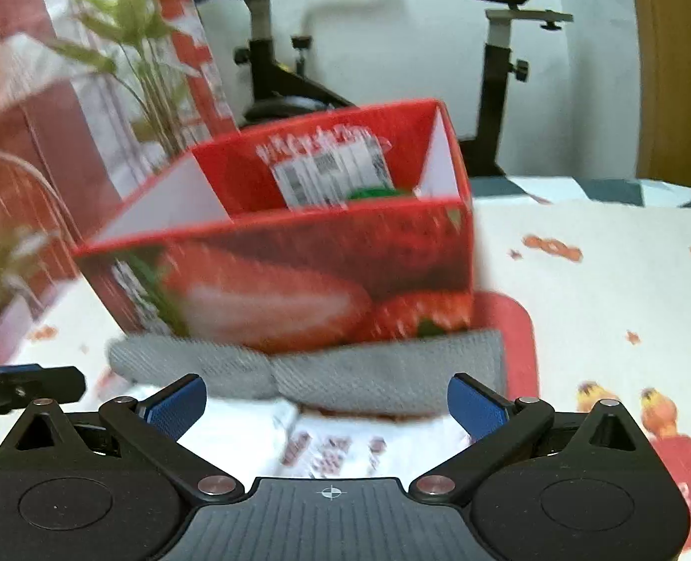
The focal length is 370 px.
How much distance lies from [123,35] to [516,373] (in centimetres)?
79.6

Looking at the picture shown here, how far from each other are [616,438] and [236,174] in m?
0.436

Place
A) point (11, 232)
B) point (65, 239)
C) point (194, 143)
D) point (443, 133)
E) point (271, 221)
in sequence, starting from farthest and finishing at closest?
point (194, 143) > point (65, 239) > point (11, 232) > point (443, 133) > point (271, 221)

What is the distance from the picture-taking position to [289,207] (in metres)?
0.435

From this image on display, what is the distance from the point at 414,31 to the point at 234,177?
829mm

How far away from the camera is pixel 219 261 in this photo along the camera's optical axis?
21.7cm

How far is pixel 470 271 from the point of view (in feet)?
0.627

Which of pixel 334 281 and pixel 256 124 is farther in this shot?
pixel 256 124

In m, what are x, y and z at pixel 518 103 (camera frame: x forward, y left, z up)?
(0.941, -0.524, 0.532)

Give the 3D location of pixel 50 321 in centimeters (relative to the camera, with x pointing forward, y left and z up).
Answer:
(41.3, 42.9, -5.8)

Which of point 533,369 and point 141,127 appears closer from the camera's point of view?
point 533,369

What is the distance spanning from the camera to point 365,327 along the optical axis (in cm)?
23.1

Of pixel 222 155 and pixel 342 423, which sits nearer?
pixel 342 423

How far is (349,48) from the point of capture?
0.975 m

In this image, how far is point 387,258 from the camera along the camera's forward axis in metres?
0.193

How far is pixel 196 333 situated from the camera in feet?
0.894

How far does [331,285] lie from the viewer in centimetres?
21.3

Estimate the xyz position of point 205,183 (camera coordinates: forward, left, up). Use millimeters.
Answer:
(427, 172, 121)

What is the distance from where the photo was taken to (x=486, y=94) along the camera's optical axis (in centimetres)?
72.2

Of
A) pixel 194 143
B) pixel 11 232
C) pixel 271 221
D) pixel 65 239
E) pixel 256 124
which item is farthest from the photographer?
pixel 256 124

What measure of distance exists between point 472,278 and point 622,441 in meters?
0.136

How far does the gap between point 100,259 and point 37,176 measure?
13.79 inches

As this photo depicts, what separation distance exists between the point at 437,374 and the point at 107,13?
2.542 ft
